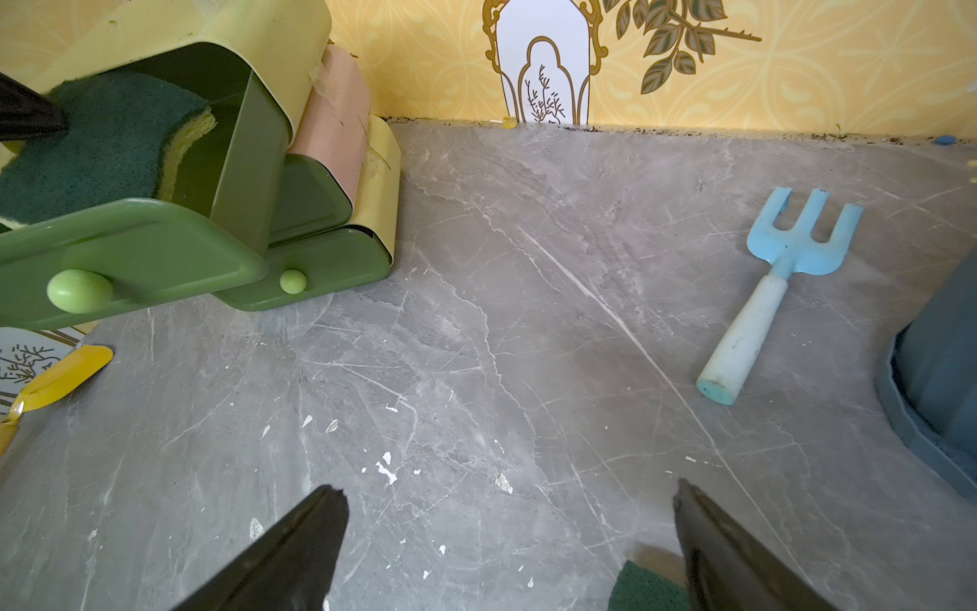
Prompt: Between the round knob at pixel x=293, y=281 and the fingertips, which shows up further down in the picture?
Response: In the picture, the fingertips appear further down.

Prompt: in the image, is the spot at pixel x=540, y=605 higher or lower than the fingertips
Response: The spot at pixel x=540, y=605 is lower in the image.

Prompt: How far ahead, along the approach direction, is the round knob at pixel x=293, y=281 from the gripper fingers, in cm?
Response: Around 26.6cm forward.

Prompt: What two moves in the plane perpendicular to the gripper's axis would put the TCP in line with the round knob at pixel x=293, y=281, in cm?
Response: It's 21.6cm left and 4.8cm down.

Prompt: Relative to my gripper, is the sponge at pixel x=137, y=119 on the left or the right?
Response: Left.

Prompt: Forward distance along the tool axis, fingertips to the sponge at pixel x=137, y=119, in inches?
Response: About 8.4in along the axis.

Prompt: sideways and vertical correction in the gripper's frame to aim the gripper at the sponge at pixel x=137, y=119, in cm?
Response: Shift 26.3cm left and 9.0cm up.

